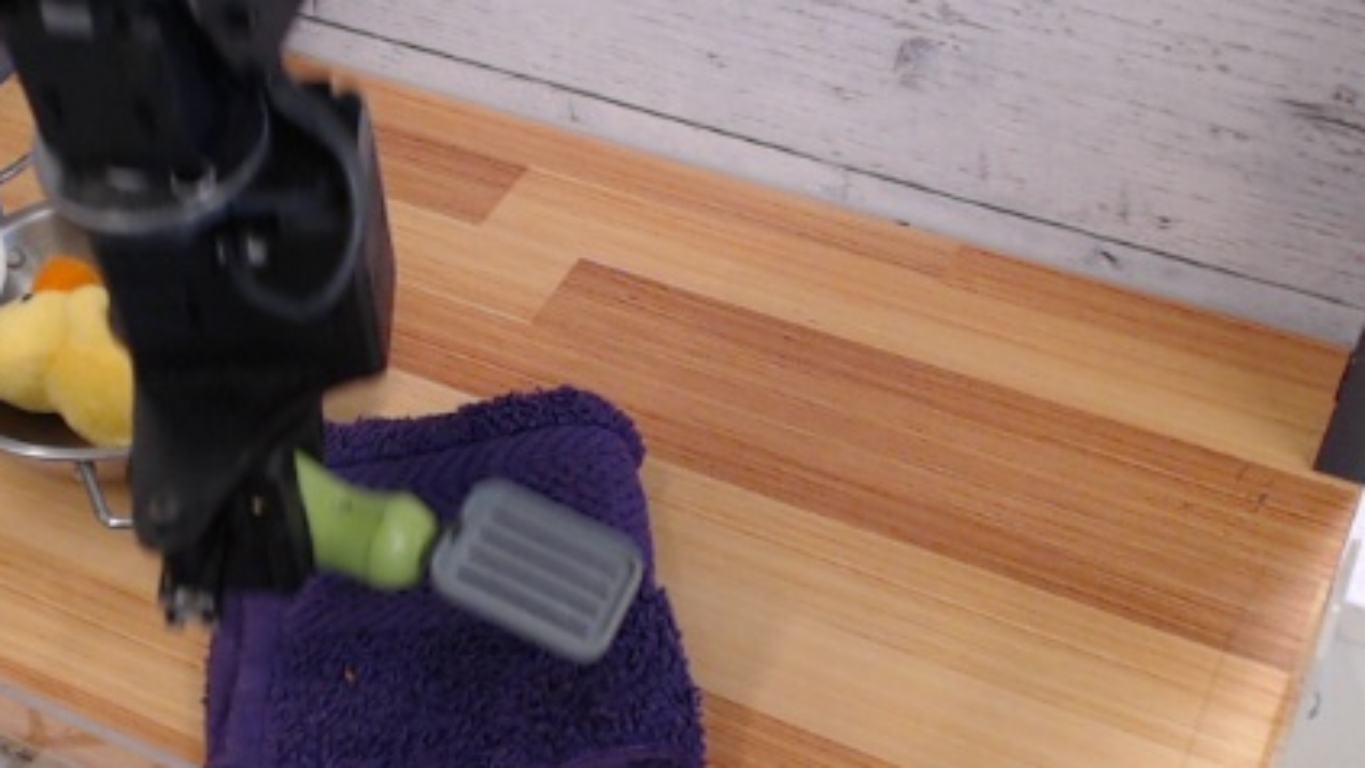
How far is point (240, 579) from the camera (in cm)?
39.8
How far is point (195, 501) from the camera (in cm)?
33.7
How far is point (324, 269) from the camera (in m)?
0.334
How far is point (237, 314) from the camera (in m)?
0.343
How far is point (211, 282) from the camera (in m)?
0.337
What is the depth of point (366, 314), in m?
0.343
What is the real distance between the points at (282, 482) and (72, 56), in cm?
9.4
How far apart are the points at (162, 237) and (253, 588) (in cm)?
9.7
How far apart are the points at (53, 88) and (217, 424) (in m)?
0.067
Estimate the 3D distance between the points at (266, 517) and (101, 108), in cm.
8.9
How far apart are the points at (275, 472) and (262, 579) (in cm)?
4.4
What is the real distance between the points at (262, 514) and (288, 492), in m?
0.008
